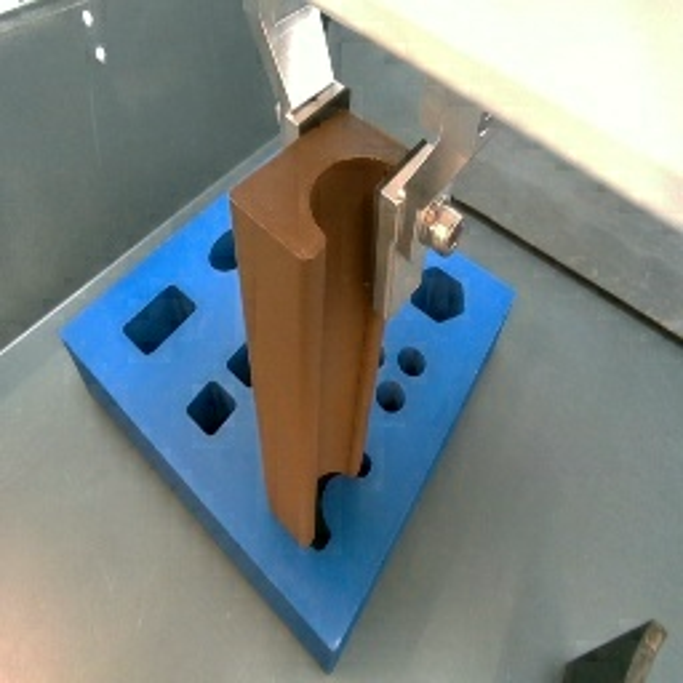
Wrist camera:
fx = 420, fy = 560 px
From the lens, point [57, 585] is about 9.5 in away.
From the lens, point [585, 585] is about 10.1 in away.
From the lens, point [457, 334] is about 11.3 in away.
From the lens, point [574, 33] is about 2.6 in away.
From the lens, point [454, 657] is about 9.2 in away.
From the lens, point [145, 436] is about 9.4 in away.
